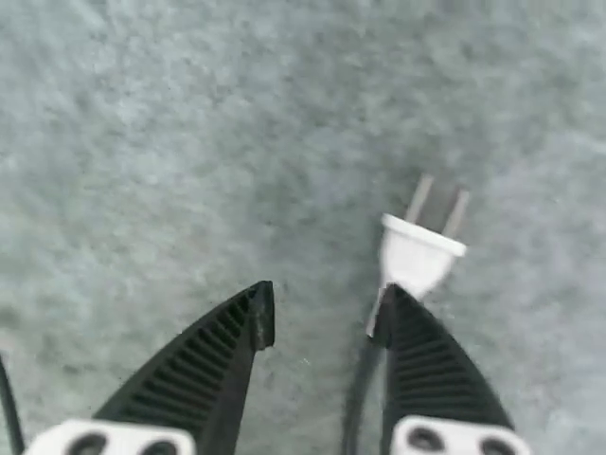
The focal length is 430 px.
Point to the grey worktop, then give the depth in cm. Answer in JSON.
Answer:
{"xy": [143, 114], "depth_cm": 13.6}

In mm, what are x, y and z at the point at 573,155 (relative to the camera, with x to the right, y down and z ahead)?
(87, -24, 143)

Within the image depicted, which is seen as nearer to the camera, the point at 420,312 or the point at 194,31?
the point at 420,312

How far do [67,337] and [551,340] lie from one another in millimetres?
169

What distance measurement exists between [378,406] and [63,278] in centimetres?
11.7

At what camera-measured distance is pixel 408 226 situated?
13.3cm

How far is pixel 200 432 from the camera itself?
3.12 inches

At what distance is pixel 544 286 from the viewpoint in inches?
5.90

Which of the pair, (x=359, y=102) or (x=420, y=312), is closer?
(x=420, y=312)

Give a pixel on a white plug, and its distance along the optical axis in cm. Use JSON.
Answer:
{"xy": [421, 250], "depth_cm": 13.3}

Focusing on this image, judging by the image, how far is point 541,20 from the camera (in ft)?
0.444

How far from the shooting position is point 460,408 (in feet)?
0.271

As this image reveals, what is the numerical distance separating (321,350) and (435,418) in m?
0.073

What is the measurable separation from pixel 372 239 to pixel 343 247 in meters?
0.010

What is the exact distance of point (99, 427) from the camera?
0.073m

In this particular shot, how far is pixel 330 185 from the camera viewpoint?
0.141 m

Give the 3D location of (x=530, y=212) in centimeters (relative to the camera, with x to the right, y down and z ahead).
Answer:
(7.4, -0.5, 14.6)

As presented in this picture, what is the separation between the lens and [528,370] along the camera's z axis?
155 mm
